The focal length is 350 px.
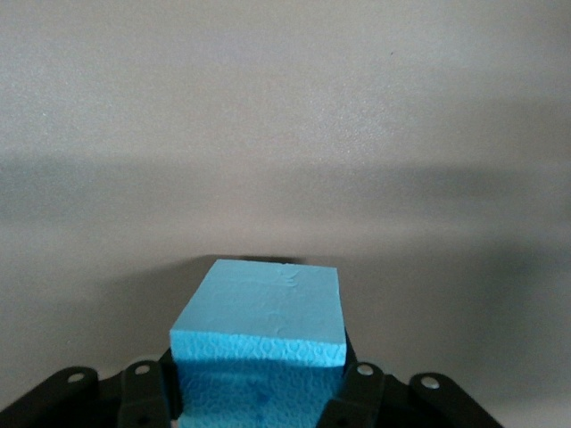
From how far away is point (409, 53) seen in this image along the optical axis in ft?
0.595

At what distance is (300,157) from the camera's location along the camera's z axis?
0.182 metres

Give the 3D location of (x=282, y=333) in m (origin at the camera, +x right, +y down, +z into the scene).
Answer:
(-0.002, 0.038, 0.113)

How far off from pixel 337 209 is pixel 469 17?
0.124 m

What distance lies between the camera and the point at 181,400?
0.399 ft

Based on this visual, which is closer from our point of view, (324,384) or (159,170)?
(324,384)

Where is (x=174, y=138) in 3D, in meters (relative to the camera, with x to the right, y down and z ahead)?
(-0.056, -0.039, 0.171)

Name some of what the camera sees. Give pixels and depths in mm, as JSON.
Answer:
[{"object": "light blue block", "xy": [259, 335], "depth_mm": 112}]

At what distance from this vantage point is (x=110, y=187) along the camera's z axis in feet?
0.558

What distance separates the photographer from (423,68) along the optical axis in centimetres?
18.4

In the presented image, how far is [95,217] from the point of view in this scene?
0.563 ft

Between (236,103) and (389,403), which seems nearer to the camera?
(389,403)

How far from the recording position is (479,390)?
229mm

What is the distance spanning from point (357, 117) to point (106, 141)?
127 millimetres

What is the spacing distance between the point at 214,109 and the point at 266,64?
0.111 ft

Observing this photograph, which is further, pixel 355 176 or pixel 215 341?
pixel 355 176

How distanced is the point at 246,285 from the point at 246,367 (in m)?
0.037

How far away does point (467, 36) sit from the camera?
0.184 meters
